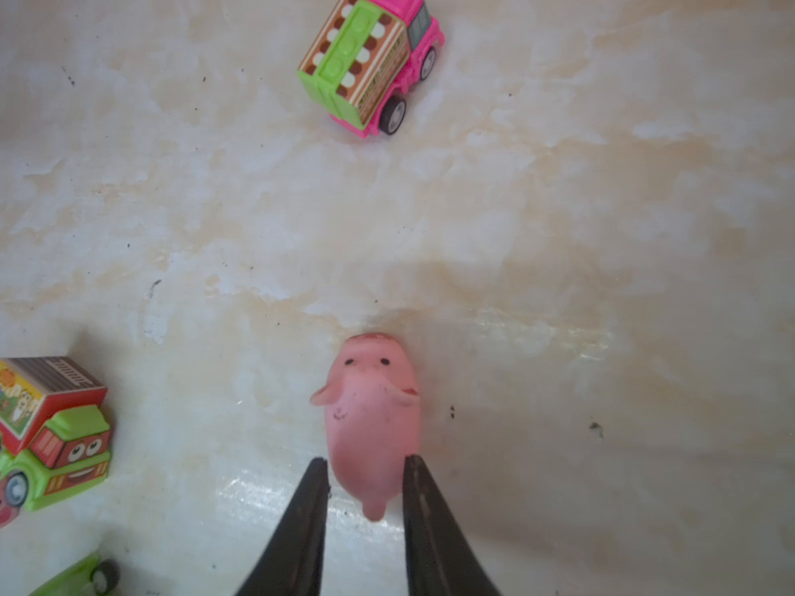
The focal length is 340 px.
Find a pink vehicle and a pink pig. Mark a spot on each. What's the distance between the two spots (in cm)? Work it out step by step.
Pink vehicle: at (374, 49), depth ≈ 10.3 cm
Pink pig: at (367, 395), depth ≈ 9.8 cm
Difference in the image plane ≈ 9.7 cm
Depth difference = 10.3 − 9.8 = 0.5 cm
Total distance = √(difference in the image plane² + depth difference²) = √(9.7² + 0.5²) = 9.7 cm
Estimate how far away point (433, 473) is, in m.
0.118
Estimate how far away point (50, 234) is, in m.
0.167
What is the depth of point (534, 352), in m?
0.115
